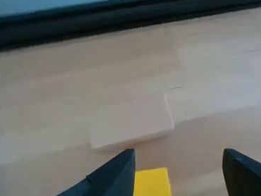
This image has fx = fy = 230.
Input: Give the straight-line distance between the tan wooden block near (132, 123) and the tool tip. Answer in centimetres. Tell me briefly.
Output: 6.6 cm in a straight line.
